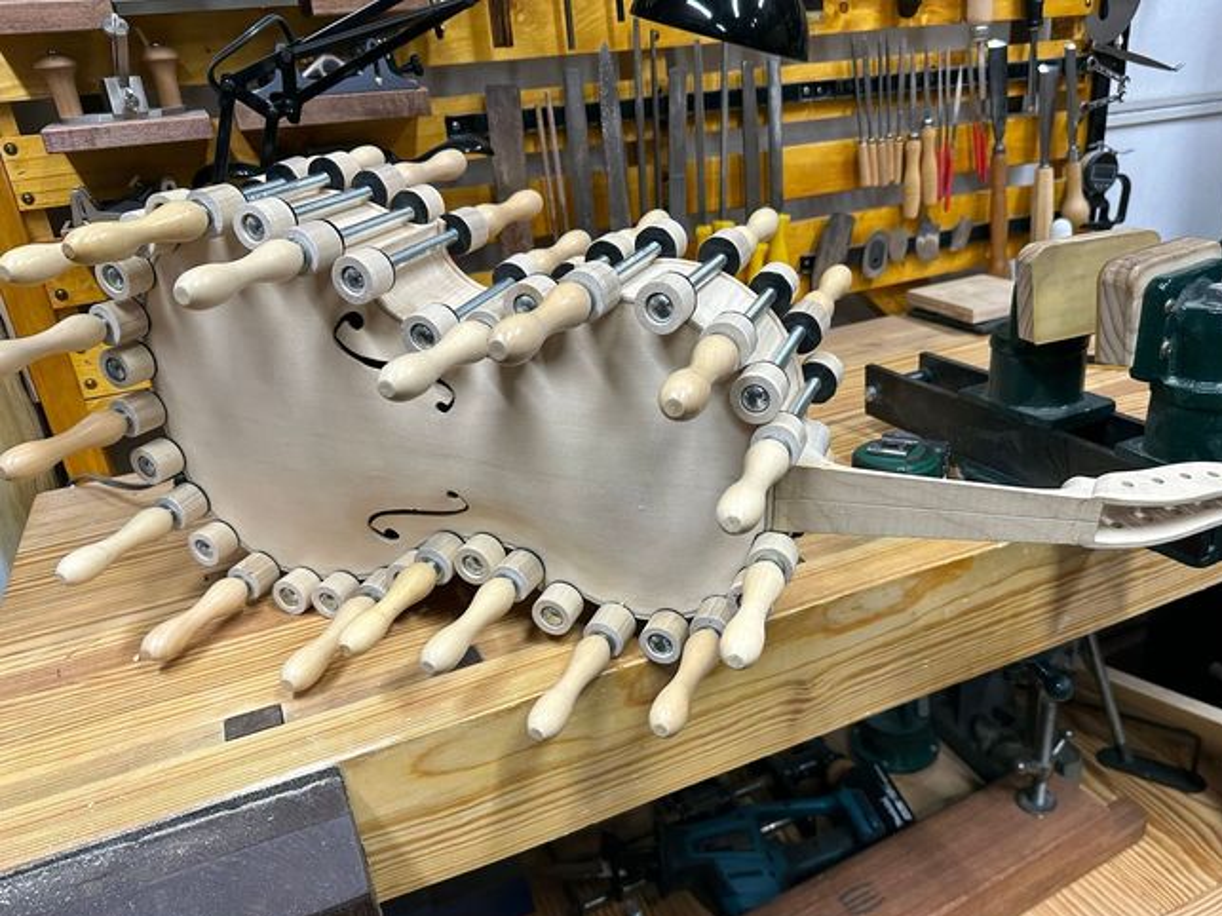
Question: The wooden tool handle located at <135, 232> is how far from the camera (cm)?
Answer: 87.8 cm

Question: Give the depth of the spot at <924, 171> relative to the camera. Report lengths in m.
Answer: 1.837 m

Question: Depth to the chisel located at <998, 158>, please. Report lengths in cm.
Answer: 187.4 cm

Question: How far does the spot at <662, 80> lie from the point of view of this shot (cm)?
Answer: 168.6 cm

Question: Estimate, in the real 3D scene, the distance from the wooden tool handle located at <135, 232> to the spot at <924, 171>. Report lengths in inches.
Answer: 47.5 in

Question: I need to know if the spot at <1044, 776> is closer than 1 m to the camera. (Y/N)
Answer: N

